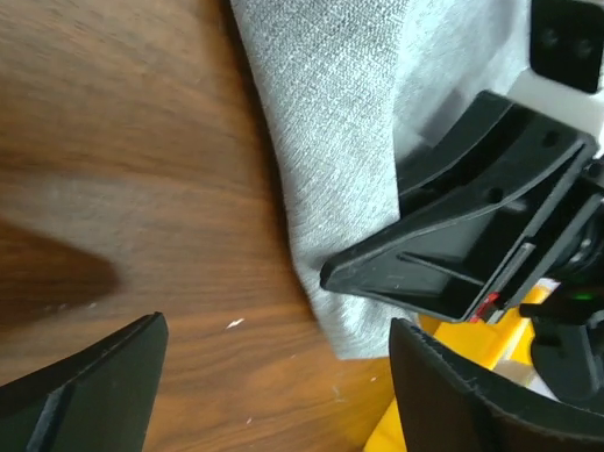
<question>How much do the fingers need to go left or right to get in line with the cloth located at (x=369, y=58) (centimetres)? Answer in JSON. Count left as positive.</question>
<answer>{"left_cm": -2.9}</answer>
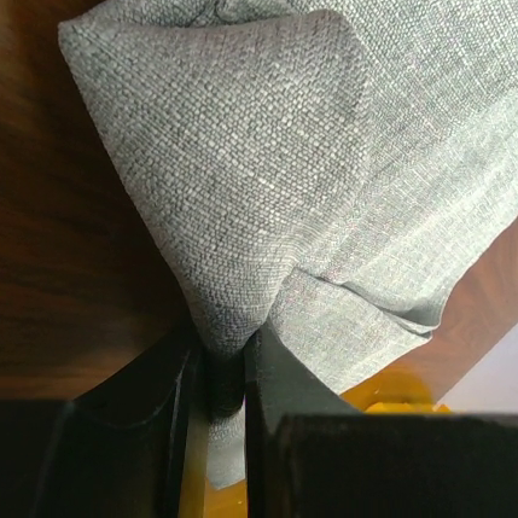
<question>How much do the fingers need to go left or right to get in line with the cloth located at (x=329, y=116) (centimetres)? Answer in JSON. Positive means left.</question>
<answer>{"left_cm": -2.3}</answer>
